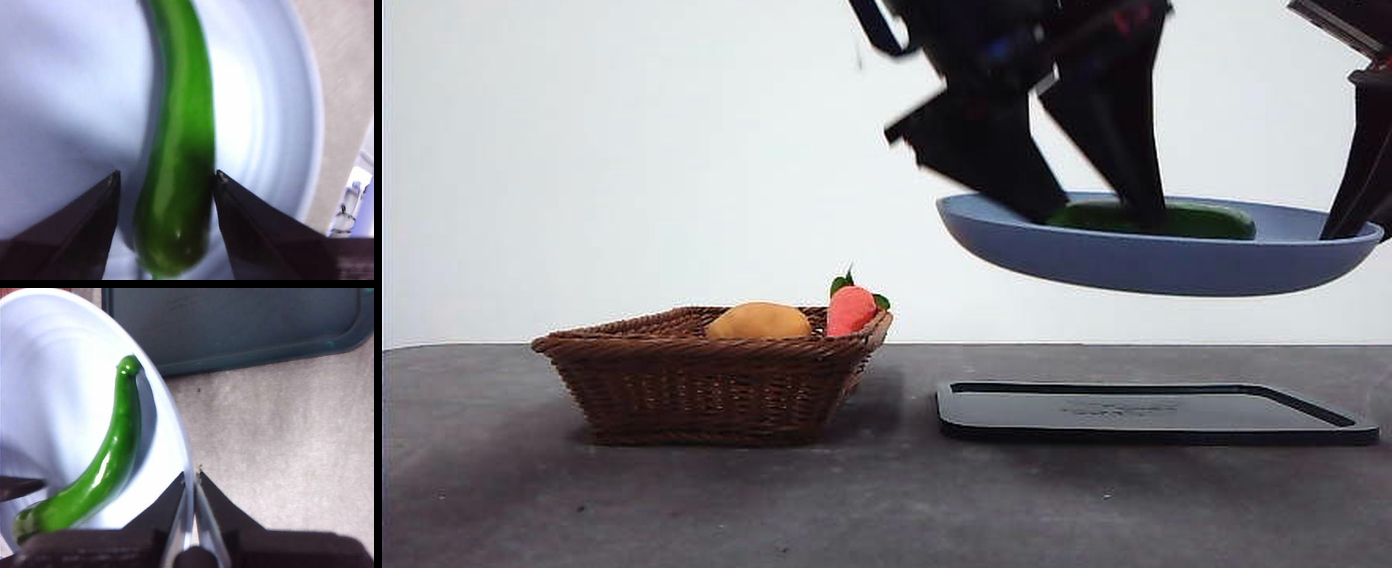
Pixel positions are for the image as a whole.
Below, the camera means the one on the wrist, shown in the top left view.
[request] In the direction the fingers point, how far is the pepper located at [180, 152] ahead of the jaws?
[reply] 1.5 cm
